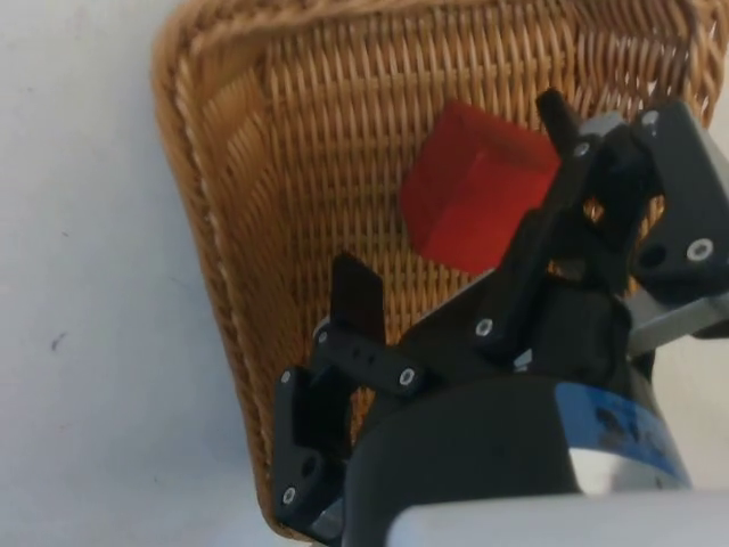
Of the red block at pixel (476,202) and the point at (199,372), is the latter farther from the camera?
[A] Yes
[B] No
A
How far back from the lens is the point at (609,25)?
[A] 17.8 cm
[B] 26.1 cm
B
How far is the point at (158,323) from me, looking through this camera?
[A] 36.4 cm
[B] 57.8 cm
A
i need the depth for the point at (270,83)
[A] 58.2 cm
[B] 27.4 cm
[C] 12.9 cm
B
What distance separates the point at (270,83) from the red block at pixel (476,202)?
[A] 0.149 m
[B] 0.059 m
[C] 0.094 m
C
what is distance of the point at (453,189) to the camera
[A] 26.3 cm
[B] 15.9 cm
A
